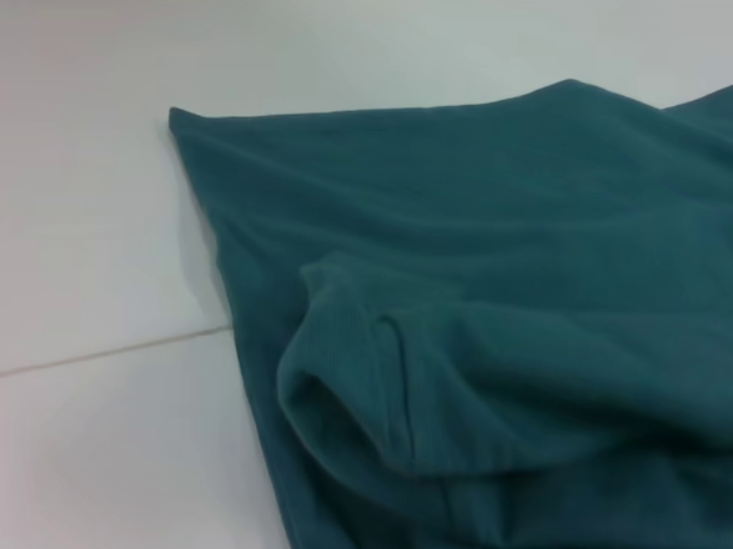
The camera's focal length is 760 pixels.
Q: How far away from the viewer does the spot at pixel (591, 124) sit?
A: 46.9 cm
Q: Determine whether the spot at pixel (682, 525) is located at a distance greater than 60 cm from the camera. True or false?
A: False
Q: Please report how much more distance separates the camera from the spot at pixel (467, 218) than from the spot at pixel (146, 447).
A: 13.0 cm
